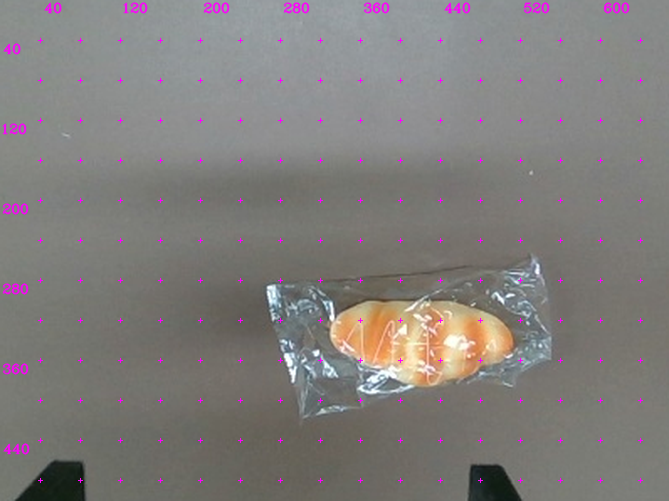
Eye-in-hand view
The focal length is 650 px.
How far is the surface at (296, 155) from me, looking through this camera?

about 46.9 centimetres

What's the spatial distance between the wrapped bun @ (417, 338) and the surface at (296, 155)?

about 15.7 centimetres

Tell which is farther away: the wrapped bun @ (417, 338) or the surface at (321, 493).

the surface at (321, 493)

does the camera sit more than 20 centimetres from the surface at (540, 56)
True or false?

true

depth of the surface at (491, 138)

about 46.8 centimetres

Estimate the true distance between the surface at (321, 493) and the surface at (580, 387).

about 22.5 centimetres

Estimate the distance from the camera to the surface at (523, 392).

about 52.0 centimetres

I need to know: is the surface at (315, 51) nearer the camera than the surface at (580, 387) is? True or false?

true

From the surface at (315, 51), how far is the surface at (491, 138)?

about 14.0 centimetres

